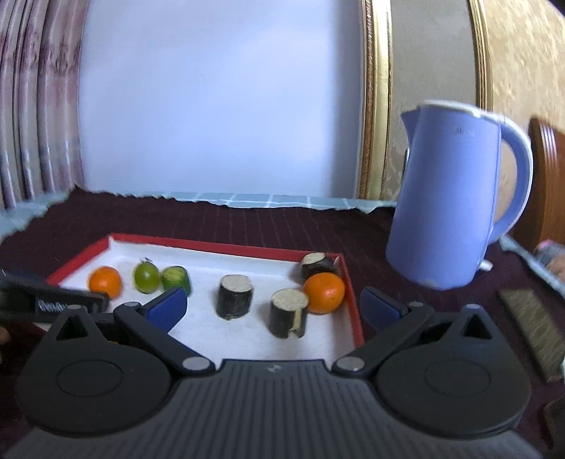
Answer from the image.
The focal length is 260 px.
Of the spot at [217, 280] and the spot at [468, 57], the one in front from the camera's view is the spot at [217, 280].
From where the picture was taken, the spot at [458, 282] is about 0.275 m away.
From the lens, the spot at [230, 112] is about 0.802 m away.
For the spot at [115, 262] versus the spot at [142, 105], the deeper object is the spot at [142, 105].
The range from the camera to the spot at [440, 318] is 0.073 m.
